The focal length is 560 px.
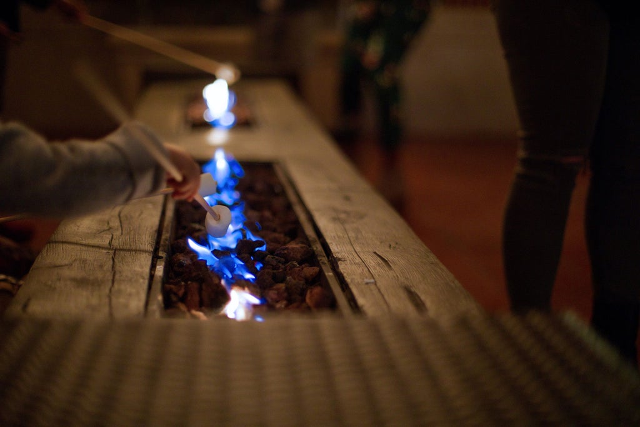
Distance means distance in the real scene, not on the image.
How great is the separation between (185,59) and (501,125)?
2242 mm

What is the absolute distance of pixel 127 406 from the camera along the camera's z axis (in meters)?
0.52

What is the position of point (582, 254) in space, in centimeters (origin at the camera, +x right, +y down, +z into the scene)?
(92, 14, 196)

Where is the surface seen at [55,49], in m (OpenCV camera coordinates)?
(-1.62, -1.00, 3.44)

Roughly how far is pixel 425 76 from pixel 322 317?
3310 millimetres

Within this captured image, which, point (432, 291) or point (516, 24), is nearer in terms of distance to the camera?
point (432, 291)

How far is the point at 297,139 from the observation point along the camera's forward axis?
1.78 m

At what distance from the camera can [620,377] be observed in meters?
0.56

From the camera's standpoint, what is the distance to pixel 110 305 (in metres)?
0.72

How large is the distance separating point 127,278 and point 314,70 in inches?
118

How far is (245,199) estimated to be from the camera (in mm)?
1314

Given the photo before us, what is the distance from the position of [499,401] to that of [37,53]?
363 cm

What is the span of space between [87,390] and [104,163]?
312 mm

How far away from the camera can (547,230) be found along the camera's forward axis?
3.21 ft

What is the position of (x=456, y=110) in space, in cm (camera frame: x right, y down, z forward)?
(94, -71, 387)

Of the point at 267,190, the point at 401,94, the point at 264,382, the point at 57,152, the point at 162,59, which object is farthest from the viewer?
the point at 162,59

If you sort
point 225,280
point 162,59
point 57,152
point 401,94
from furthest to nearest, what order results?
point 162,59 → point 401,94 → point 225,280 → point 57,152

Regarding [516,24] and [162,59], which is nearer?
[516,24]

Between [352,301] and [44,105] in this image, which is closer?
[352,301]

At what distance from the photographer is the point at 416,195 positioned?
2553mm

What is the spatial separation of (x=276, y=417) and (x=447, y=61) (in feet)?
11.8

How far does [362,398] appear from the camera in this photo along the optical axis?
0.54 m

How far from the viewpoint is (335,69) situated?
3.62 m
